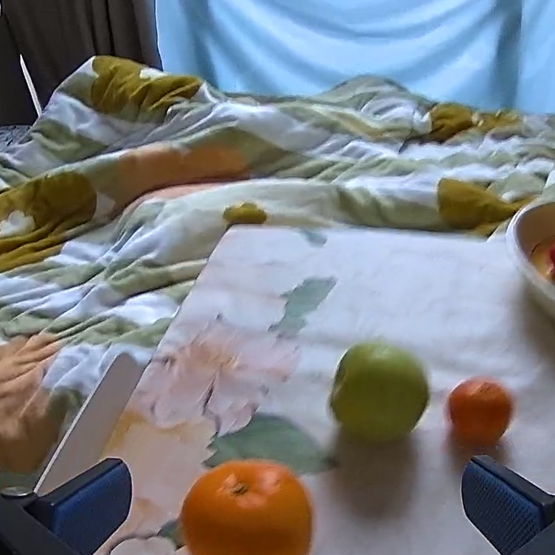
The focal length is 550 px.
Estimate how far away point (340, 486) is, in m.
0.261
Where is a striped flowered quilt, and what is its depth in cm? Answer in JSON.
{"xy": [60, 238], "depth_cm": 87.0}
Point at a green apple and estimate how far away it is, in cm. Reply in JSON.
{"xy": [379, 391], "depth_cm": 25.8}
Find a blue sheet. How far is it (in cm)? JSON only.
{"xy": [370, 2], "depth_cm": 131.5}
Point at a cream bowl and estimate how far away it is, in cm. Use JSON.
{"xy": [539, 297], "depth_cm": 33.4}
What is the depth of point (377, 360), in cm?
26.2
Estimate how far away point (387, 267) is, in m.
0.402
